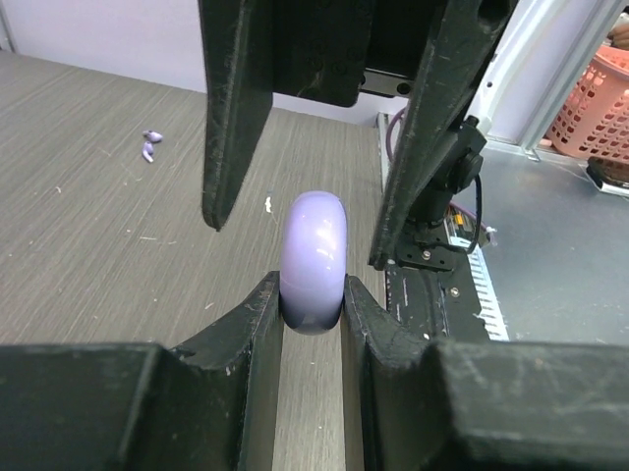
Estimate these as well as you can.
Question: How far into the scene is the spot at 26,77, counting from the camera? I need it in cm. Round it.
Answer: It's about 63 cm away.

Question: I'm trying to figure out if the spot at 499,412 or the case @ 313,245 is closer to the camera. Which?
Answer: The spot at 499,412 is closest.

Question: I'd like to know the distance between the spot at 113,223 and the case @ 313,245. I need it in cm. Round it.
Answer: Somewhere around 38 cm.

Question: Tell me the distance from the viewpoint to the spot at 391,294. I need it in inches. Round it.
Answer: About 16 in.

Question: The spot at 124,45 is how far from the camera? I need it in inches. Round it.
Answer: Its depth is about 27 in.

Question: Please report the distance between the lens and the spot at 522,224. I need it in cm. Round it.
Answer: It's about 56 cm away.

